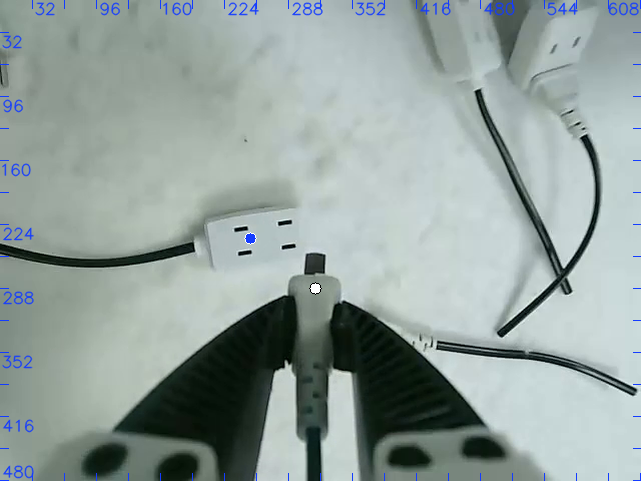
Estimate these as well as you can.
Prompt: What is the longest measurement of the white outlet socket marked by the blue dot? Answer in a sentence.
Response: The maximum extent of the white outlet socket marked by the blue dot is roughly 0.050 metres.

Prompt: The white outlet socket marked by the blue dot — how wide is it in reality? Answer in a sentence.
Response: The white outlet socket marked by the blue dot measures 0.030 metres across.

